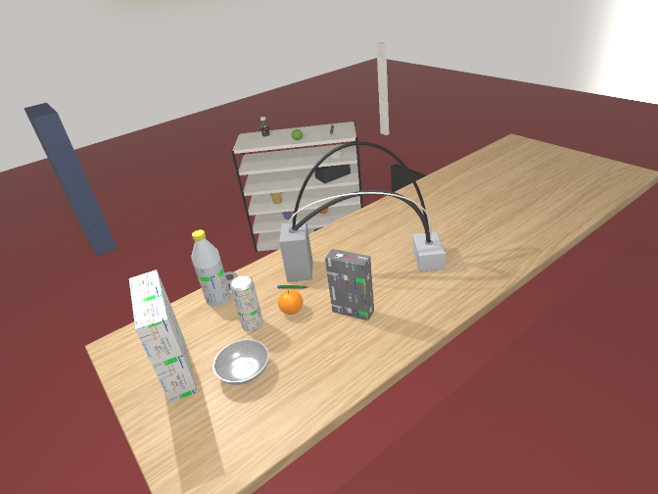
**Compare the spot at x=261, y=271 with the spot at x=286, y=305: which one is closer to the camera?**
The spot at x=286, y=305

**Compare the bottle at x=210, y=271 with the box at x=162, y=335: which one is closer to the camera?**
The box

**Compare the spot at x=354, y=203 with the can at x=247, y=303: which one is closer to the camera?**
The can at x=247, y=303

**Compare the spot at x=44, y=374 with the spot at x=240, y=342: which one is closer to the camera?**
The spot at x=240, y=342

